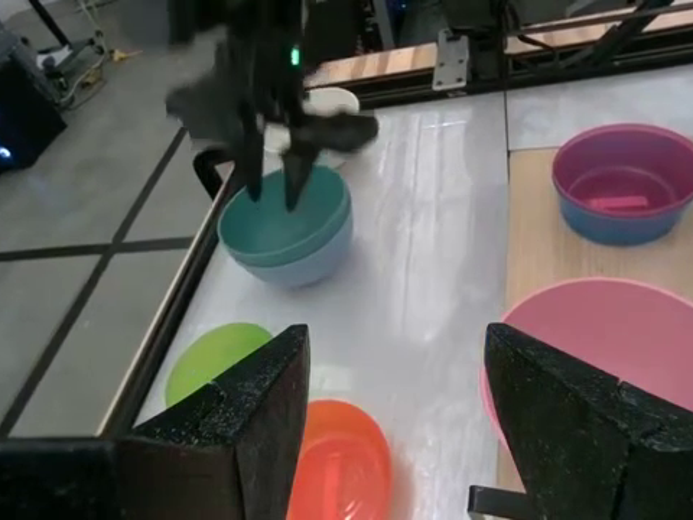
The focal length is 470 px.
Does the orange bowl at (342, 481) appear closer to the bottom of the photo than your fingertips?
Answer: Yes.
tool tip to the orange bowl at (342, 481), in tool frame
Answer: Left: 21 mm; down: 237 mm; forward: 197 mm.
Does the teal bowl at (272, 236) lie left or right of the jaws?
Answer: Left.
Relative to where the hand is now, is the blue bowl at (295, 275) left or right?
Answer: Left.
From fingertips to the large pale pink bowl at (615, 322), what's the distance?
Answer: 260 mm.
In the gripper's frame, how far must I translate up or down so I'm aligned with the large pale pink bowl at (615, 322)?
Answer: Down: 87 mm.
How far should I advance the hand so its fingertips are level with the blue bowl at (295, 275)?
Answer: 342 mm.
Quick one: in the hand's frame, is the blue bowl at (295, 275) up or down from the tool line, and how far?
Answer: Down: 116 mm.
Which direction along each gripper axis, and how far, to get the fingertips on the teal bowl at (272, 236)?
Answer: Left: 105 mm; down: 94 mm; forward: 407 mm.
